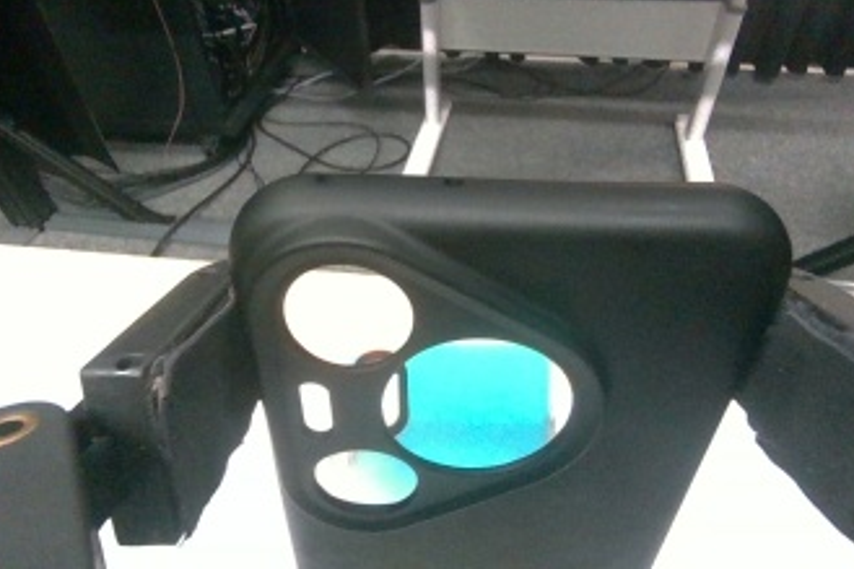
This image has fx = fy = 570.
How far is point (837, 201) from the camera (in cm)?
145.2
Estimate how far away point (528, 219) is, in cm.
7.3
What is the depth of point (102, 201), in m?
1.415
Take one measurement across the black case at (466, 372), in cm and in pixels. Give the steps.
Physical size ~ 7.1 cm
Endpoints: (260, 372), (743, 372)
Size in the image = 743 - 260 = 483 px
